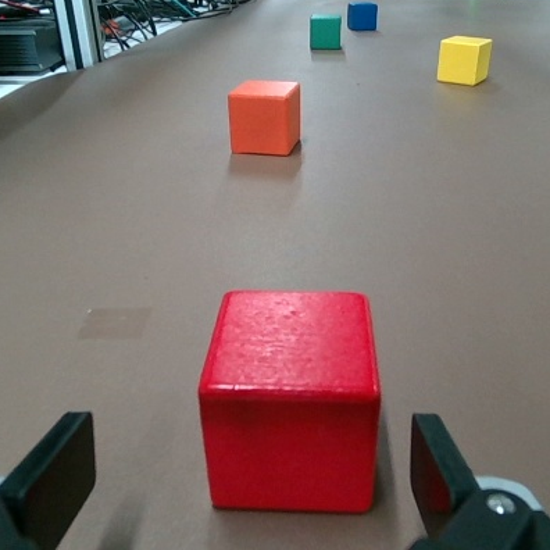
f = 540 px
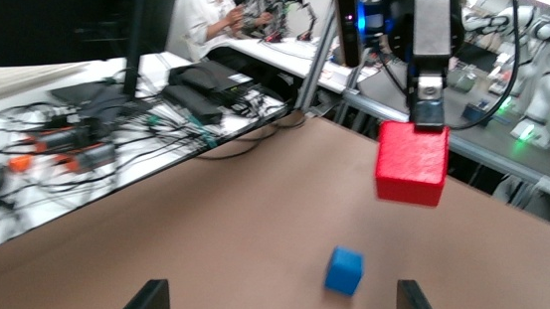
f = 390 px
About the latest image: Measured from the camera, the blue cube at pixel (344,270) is 0.598 m away.
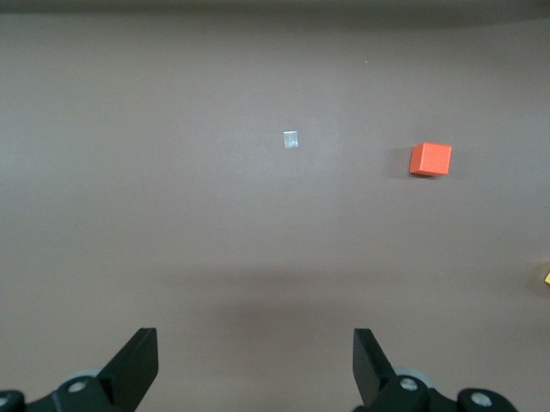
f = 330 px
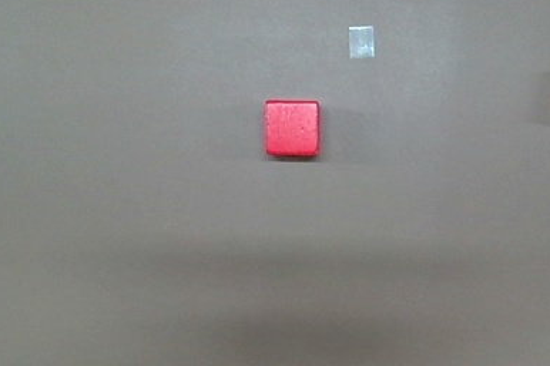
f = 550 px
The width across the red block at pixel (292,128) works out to 0.050 m.
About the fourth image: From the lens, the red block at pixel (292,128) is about 0.498 m away.
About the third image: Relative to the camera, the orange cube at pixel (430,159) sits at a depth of 0.555 m.
